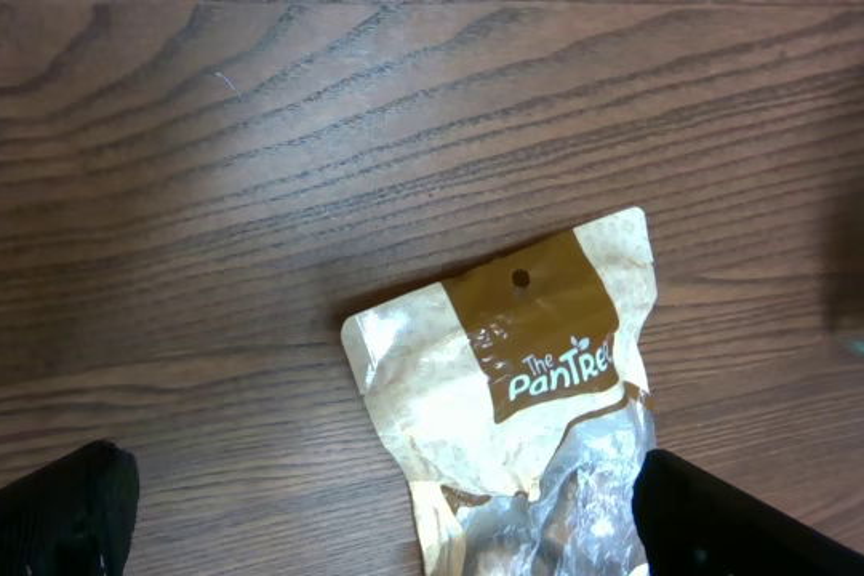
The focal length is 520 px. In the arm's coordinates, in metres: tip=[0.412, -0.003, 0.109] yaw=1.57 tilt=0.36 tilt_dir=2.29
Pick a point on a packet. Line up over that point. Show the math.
Packet: pixel (496, 362)
Spot straight below the gripper: (296, 310)
Gap right in the picture ~ 0.069 m
Gap up in the picture ~ -0.015 m
Picture right, in the arm's axes = (cos(yaw), sin(yaw)) = (cos(1.57), sin(1.57)) = (0.001, 1.000)
Picture up, in the arm's axes = (-sin(yaw), cos(yaw)) = (-1.000, 0.001)
Move = gap right * picture right + gap up * picture up = 0.069 * (0.001, 1.000) + (-0.015) * (-1.000, 0.001) = (0.015, 0.069) m
New position = tip + move = (0.412, -0.003) + (0.015, 0.069) = (0.427, 0.066) m
Distance to move = sqrt(0.015**2 + 0.069**2) = 0.071 m
Lined up to begin with (within 0.02 m)? 0.071 >= 0.02, so no
